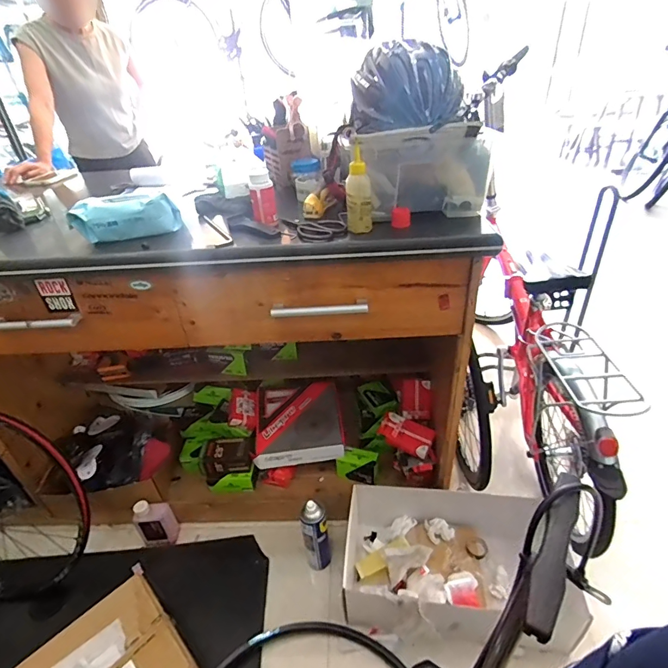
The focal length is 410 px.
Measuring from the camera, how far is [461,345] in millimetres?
845

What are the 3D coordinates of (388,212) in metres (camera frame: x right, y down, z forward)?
(0.101, -0.225, 0.759)

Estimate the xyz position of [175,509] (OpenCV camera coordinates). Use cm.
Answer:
(-48.2, 53.5, 125.2)

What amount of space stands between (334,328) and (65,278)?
0.523 m

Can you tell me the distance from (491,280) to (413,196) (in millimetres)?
1297

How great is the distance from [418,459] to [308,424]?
0.331 meters

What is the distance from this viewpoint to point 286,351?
125.9 cm

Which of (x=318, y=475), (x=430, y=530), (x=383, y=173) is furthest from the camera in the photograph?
(x=318, y=475)

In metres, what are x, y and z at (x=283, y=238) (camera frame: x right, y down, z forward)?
(-0.093, -0.175, 0.752)

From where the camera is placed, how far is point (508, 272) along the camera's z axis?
1.457m

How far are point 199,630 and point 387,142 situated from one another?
1178mm

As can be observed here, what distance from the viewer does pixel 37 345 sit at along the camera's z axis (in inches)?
34.16

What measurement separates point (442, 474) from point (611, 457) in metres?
0.408

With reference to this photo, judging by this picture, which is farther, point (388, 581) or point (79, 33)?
point (79, 33)

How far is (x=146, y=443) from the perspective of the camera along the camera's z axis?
1.129 m

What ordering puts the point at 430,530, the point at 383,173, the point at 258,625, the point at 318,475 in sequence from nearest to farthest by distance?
1. the point at 383,173
2. the point at 258,625
3. the point at 430,530
4. the point at 318,475

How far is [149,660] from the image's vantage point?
854 millimetres

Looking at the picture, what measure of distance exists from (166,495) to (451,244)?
43.94 inches

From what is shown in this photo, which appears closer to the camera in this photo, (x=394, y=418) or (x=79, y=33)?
(x=394, y=418)

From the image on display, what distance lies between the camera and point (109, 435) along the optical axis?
1215 millimetres

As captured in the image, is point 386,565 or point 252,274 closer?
point 252,274

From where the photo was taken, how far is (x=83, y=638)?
0.904m

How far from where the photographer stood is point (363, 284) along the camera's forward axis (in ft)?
2.567
